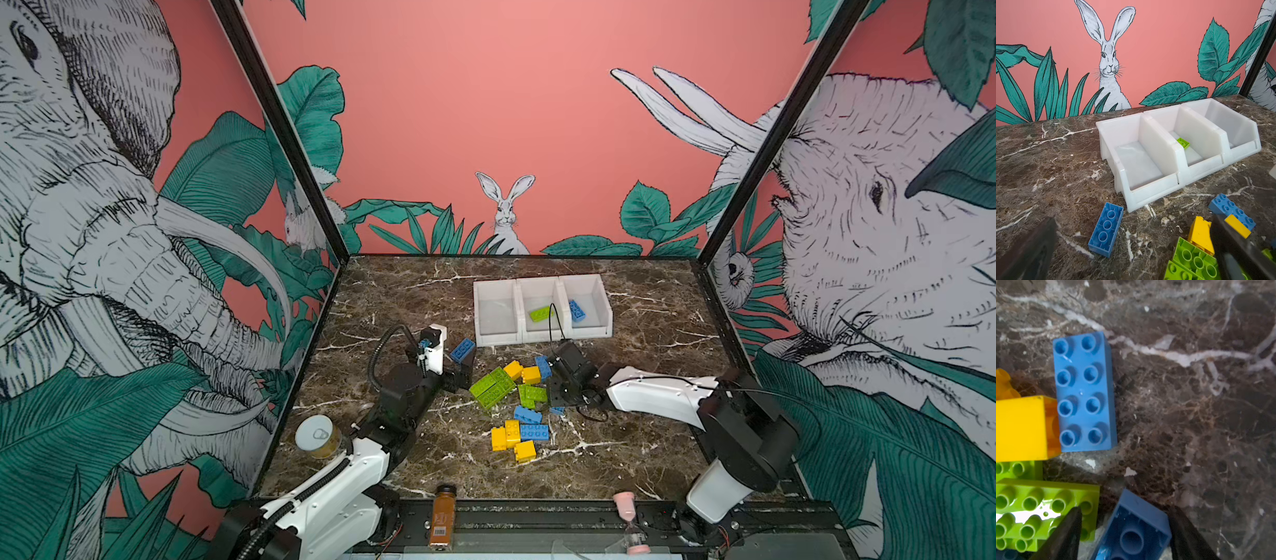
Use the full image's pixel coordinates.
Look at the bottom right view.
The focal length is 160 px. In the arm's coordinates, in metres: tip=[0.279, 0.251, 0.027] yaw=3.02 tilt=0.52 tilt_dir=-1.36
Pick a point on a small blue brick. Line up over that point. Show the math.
Small blue brick: pixel (1133, 532)
Going straight down, the gripper lands at: (1121, 515)
Error right in the image ≈ 0.008 m
Error up in the image ≈ -0.006 m
Image right, in the arm's axes = (cos(yaw), sin(yaw)) = (cos(3.02), sin(3.02)) = (-0.993, 0.121)
Image up, in the arm's axes = (-sin(yaw), cos(yaw)) = (-0.121, -0.993)
Move = error right * image right + error up * image up = 0.008 * (-0.993, 0.121) + (-0.006) * (-0.121, -0.993) = (-0.007, 0.007) m
New position = tip + move = (0.279, 0.251) + (-0.007, 0.007) = (0.272, 0.258) m
Distance to move = sqrt((-0.007)^2 + 0.007^2) = 0.010 m
Lined up before the move (within 0.02 m)? 0.010 < 0.02, so yes
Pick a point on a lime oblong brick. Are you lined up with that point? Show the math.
Lime oblong brick: pixel (1044, 513)
Going straight down, the gripper lands at: (1121, 515)
Error right in the image ≈ -0.047 m
Error up in the image ≈ -0.001 m
Image right, in the arm's axes = (cos(yaw), sin(yaw)) = (cos(3.02), sin(3.02)) = (-0.993, 0.121)
Image up, in the arm's axes = (-sin(yaw), cos(yaw)) = (-0.121, -0.993)
Move = error right * image right + error up * image up = -0.047 * (-0.993, 0.121) + (-0.001) * (-0.121, -0.993) = (0.047, -0.005) m
New position = tip + move = (0.279, 0.251) + (0.047, -0.005) = (0.326, 0.246) m
Distance to move = sqrt(0.047^2 + (-0.005)^2) = 0.047 m
Lined up (within 0.02 m)? 0.047 >= 0.02, so no
